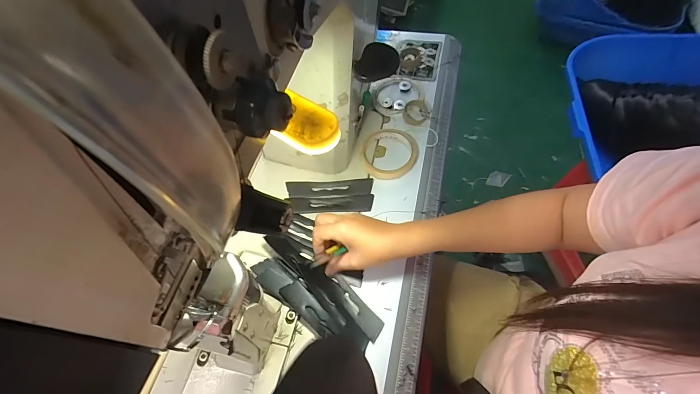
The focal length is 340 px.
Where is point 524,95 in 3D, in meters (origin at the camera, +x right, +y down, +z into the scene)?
(0.779, -0.452, 1.515)

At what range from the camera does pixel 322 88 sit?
1.243 feet

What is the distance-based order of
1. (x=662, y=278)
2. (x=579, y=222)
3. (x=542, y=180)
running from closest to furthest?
1. (x=662, y=278)
2. (x=579, y=222)
3. (x=542, y=180)

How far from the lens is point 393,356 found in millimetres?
403

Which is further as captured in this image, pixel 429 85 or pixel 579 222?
pixel 429 85

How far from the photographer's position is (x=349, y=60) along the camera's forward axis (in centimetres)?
35.7

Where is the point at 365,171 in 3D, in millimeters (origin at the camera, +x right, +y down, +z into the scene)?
(24, -39, 528)

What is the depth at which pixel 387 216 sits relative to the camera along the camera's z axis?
498 millimetres

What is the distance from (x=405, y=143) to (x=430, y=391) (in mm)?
397

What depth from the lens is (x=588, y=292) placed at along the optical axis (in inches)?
10.48

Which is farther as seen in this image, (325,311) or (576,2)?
(576,2)

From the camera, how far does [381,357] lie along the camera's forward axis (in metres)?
0.403

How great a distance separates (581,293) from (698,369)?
86 mm

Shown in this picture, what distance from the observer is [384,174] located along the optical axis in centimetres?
52.3

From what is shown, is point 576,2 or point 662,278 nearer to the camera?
point 662,278

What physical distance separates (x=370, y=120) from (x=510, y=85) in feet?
4.102

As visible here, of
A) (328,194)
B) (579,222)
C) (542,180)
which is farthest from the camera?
(542,180)

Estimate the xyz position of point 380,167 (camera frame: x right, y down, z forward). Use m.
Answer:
(0.049, -0.048, 0.547)

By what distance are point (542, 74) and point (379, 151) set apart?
52.25 inches

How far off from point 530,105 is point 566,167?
0.327 m

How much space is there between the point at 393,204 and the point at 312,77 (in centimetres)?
22.4

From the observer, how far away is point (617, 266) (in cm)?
26.0

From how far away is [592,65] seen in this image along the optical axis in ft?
2.457
